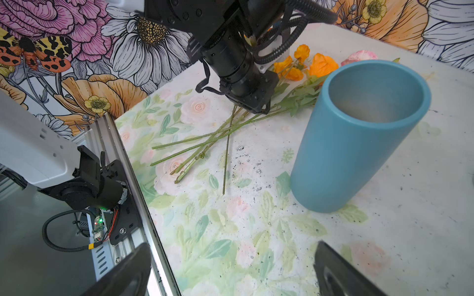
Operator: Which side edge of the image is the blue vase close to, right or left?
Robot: right
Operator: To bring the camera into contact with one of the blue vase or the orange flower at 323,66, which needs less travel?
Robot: the blue vase
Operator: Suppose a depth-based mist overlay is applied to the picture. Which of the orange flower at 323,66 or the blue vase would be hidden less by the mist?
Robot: the blue vase
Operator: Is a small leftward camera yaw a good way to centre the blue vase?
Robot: no
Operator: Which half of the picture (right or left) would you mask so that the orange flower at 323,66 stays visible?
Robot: left
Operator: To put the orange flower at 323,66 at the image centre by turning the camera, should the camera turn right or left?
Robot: right
